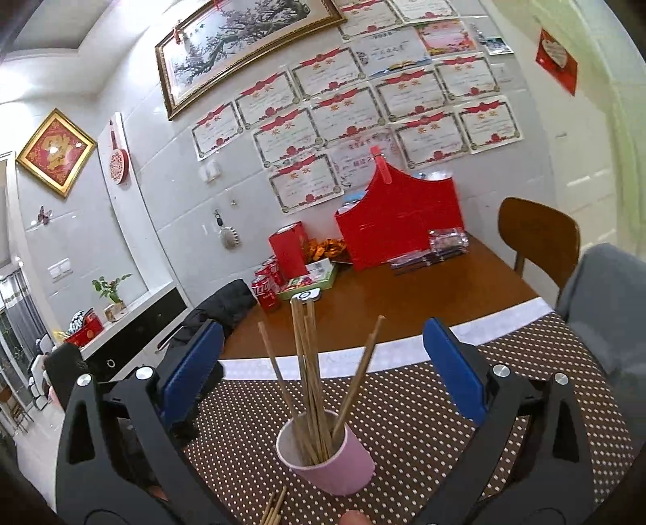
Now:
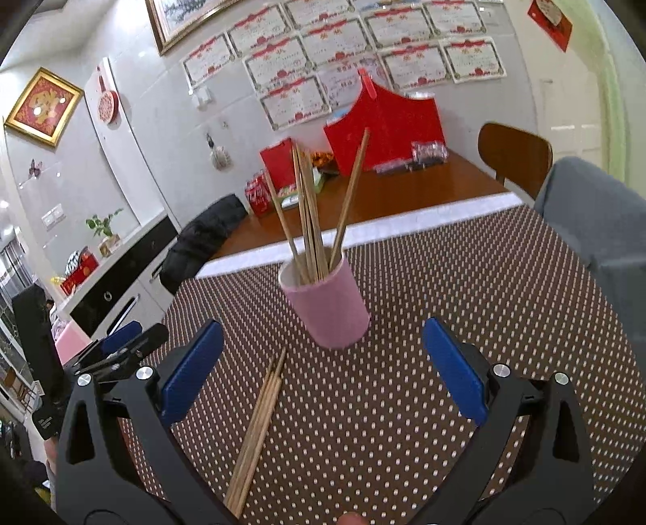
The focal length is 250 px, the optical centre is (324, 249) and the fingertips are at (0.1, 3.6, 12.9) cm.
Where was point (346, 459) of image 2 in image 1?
out of view
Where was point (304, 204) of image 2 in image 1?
[304, 375]
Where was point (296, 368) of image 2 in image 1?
[296, 507]
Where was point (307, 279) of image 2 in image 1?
[309, 444]
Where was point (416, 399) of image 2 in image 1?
out of view
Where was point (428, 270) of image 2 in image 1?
[441, 416]
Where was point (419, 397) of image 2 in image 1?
out of view
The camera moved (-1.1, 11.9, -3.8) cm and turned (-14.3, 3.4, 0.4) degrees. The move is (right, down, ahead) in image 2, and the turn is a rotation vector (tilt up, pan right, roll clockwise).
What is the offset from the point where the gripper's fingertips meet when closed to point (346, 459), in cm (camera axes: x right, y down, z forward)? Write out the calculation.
Same point in image 1: out of view, so can't triangulate
Depth ~ 17.4 cm
Right of the camera ~ 2.1 cm
Down from the camera ~ 20.0 cm
Offset = (right, down, depth) - fingertips = (2.1, 20.0, 17.4) - (0.1, 3.6, 12.9) = (2.0, 16.4, 4.5) cm
Would closing now pinch that exact spot? no
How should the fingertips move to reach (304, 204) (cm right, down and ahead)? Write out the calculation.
Same point in image 1: (304, 375)
Lens distortion: too large to triangulate
Depth ~ 30.0 cm
Right of the camera = (x - centre x) * depth / focal length = (304 - 324) * 30.0 / 250 = -2.4 cm
Down from the camera = (y - centre y) * depth / focal length = (204 - 249) * 30.0 / 250 = -5.4 cm
Offset = (right, down, depth) - fingertips = (-2.4, -5.4, 30.0) - (0.1, 3.6, 12.9) = (-2.5, -9.0, 17.1) cm
Would closing now pinch that exact spot? no
